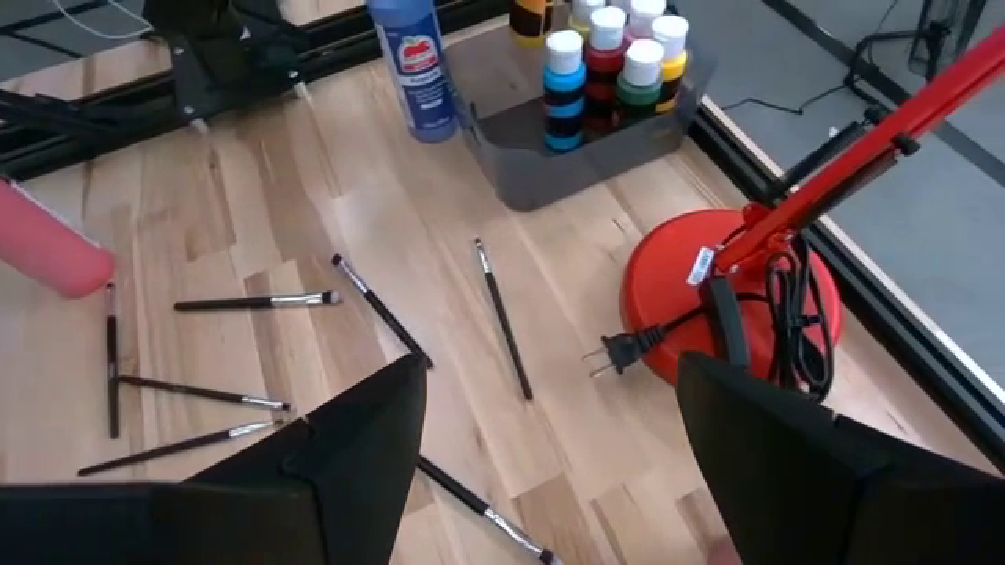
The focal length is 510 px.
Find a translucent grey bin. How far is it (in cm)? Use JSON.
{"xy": [536, 174], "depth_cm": 39.8}
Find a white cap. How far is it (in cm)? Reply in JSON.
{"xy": [602, 32], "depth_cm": 39.0}
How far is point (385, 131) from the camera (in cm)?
50.1
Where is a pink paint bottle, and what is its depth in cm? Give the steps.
Location: (43, 248)
Edge pixels: (24, 272), (60, 221)
Apparent size = √((60 − 24)² + (272 − 221)²) = 62 px
Real size ≈ 4.8 cm
Distance = focal length × real size ÷ apparent size = 510 × 4.8 ÷ 62 = 39.5 cm
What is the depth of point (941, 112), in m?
0.25
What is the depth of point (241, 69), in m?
0.51
